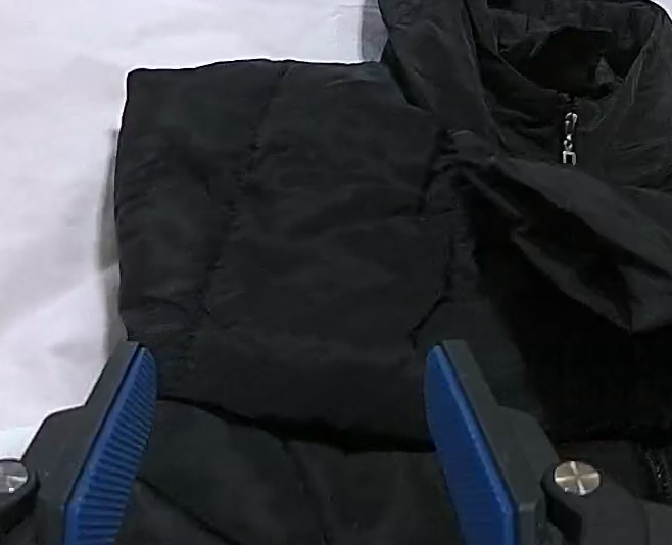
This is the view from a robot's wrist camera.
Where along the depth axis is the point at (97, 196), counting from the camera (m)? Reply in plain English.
The camera is separated from the point at (97, 196) by 0.26 m.

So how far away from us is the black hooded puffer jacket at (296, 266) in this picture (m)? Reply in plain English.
The camera is separated from the black hooded puffer jacket at (296, 266) by 0.22 m.

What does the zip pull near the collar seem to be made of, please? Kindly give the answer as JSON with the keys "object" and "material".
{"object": "zip pull", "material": "metal"}

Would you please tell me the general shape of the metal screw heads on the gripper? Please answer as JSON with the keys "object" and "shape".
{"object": "screw heads", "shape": "round"}

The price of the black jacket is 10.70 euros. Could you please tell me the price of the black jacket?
10.70 euros

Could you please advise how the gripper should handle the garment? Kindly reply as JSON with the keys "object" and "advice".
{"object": "garment", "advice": "Pinch a fold of the fabric gently, lift it slowly, and avoid snagging the zip or pulling at the seams."}

